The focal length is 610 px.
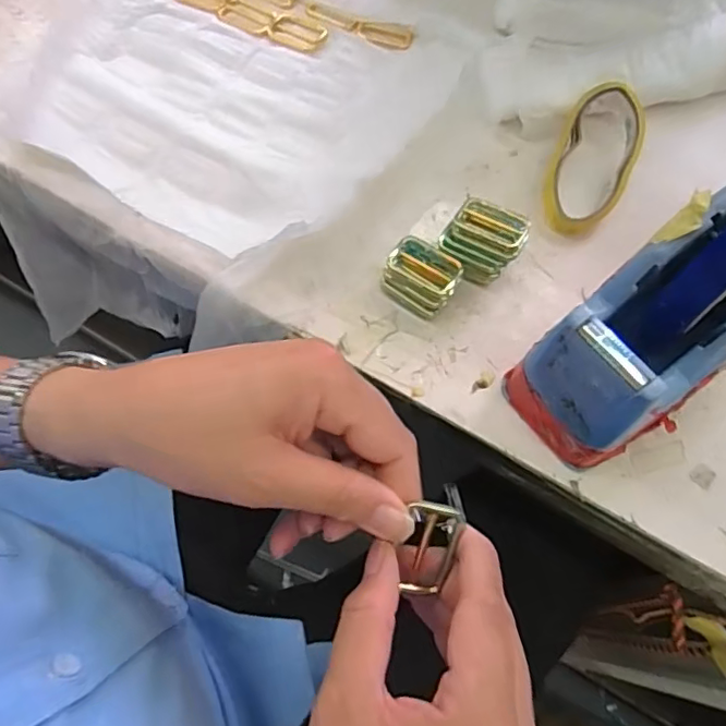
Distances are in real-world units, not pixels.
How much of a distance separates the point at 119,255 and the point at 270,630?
277mm

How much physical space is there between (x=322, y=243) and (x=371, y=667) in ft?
0.847

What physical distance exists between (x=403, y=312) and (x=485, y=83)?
0.189 metres

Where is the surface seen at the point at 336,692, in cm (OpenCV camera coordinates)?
(-1.0, 12.4, 22.8)

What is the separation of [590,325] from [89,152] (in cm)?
35.5

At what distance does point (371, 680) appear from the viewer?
0.229 meters

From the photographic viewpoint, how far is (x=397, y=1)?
511 millimetres

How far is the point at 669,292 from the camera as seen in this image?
0.319 meters

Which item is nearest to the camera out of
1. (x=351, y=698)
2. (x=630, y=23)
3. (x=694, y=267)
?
(x=351, y=698)

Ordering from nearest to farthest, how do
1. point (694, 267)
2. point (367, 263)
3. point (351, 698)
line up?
1. point (351, 698)
2. point (694, 267)
3. point (367, 263)

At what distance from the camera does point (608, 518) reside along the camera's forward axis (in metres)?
0.349

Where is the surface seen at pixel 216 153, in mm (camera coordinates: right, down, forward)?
(-101, -145, 419)

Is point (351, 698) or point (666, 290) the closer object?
point (351, 698)

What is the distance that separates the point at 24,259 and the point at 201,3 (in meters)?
0.255

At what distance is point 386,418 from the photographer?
26.0cm

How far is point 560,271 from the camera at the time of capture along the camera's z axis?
0.405m

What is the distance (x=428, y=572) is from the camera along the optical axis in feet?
0.921

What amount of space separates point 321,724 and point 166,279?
304 mm

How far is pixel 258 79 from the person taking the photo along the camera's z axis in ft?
1.507

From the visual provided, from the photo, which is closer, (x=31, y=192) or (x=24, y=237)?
(x=31, y=192)

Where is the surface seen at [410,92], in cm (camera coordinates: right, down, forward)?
(3.5, -19.7, 44.2)

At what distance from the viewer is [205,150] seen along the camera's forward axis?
42.0cm

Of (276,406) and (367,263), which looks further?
(367,263)
